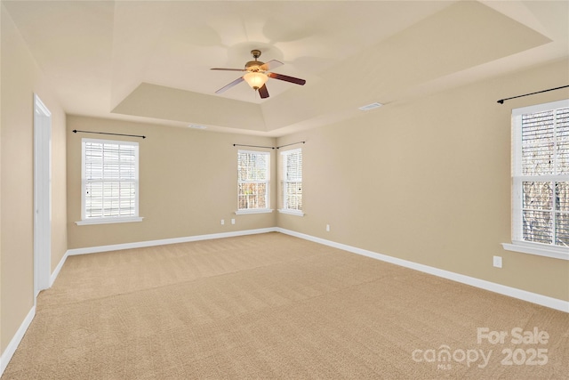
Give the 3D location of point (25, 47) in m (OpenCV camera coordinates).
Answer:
(-2.27, -1.25, 2.48)

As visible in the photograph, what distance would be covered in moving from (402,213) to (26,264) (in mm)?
4548

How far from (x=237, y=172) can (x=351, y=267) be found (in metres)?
3.63

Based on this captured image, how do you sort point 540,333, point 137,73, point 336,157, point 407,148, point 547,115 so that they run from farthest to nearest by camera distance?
1. point 336,157
2. point 407,148
3. point 137,73
4. point 547,115
5. point 540,333

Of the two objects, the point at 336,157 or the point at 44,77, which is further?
the point at 336,157

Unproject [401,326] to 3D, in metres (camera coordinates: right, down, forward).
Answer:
(1.04, 1.21, 2.51)

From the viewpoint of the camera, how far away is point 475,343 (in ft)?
7.36

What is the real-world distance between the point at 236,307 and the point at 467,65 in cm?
352

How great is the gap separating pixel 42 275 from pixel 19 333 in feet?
4.51

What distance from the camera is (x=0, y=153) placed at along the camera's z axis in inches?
76.9

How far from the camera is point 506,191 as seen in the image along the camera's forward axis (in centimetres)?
323

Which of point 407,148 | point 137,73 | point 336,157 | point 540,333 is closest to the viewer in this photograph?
point 540,333

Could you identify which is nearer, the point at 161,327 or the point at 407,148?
the point at 161,327

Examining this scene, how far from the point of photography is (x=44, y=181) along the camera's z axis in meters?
3.39

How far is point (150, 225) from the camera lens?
5.73 metres

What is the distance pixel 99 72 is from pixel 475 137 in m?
4.44

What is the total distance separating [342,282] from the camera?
12.0 feet

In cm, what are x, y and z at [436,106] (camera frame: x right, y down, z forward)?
(209, -115, 388)

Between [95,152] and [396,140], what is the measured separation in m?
5.30

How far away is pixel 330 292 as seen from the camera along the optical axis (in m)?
3.32

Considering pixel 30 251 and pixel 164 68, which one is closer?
pixel 30 251

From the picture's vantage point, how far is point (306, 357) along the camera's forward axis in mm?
2068

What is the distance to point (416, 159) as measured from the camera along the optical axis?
13.7ft
